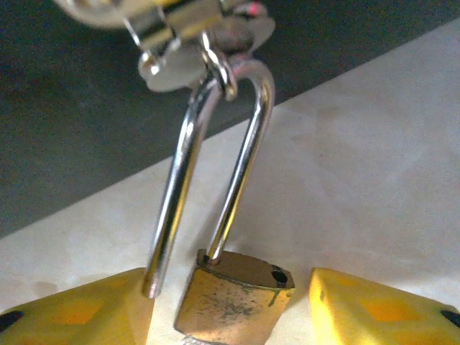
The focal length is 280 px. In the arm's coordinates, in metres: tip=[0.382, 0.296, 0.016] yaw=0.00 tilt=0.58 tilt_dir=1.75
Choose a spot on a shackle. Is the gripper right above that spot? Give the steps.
Shackle: at (224, 73)
Spot straight below the gripper: (232, 282)
Offset right in the image ≈ 0.004 m
Offset up in the image ≈ 0.049 m
Image right, in the arm's axes = (cos(yaw), sin(yaw)) = (cos(0.00), sin(0.00)) = (1.000, 0.000)
Image up, in the arm's axes = (-sin(yaw), cos(yaw)) = (0.000, 1.000)
Move = offset right × image right + offset up × image up = 0.004 × (1.000, 0.000) + 0.049 × (0.000, 1.000) = (0.004, 0.049) m
New position = tip + move = (0.382, 0.296) + (0.004, 0.049) = (0.386, 0.345) m
Length of the move = √(0.004² + 0.049²) = 0.049 m
Lined up (within 0.02 m)? 0.049 ≥ 0.02, so no
